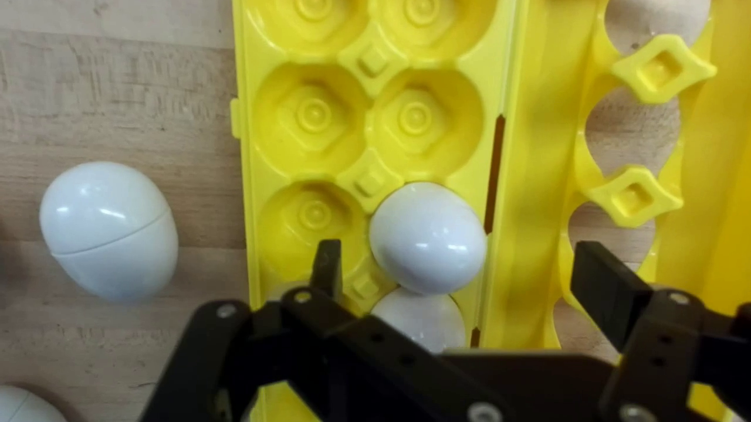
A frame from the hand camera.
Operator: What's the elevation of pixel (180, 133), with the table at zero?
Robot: 0.0cm.
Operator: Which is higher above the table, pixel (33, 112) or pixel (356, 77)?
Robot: Pixel (356, 77).
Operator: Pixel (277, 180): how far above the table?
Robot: 2.9cm.
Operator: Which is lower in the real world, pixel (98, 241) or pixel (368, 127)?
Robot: Pixel (368, 127).
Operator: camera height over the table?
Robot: 20.4cm.
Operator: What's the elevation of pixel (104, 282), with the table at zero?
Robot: 4.1cm.
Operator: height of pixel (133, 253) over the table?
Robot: 3.9cm.
